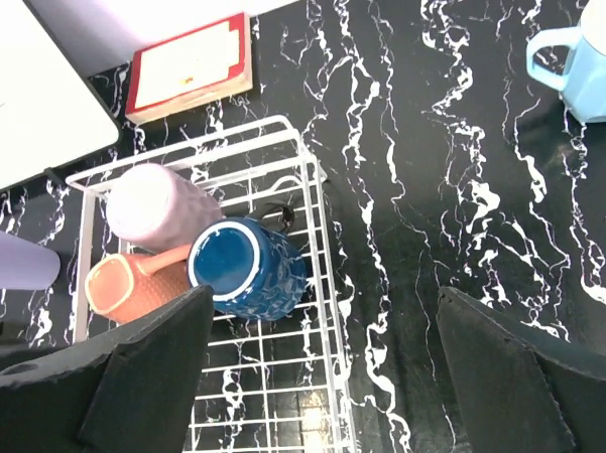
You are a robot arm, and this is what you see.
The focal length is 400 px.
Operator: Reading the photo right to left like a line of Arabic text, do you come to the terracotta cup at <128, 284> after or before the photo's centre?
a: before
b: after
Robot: b: after
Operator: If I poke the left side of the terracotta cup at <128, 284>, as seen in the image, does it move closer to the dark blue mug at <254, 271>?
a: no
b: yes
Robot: b: yes
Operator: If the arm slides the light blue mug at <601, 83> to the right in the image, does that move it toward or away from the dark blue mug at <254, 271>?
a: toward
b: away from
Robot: b: away from
